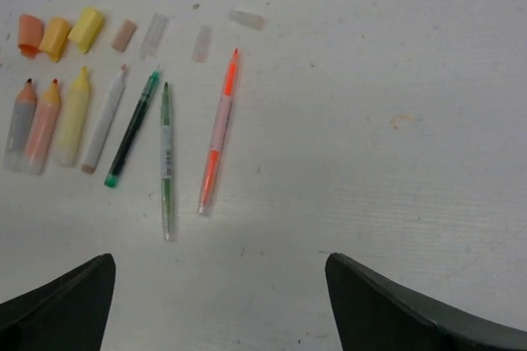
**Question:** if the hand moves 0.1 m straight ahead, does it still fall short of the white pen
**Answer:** yes

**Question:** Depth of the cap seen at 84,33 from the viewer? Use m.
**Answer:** 0.391

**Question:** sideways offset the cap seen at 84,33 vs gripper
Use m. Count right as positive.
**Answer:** -0.140

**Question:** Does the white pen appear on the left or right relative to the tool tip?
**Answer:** left

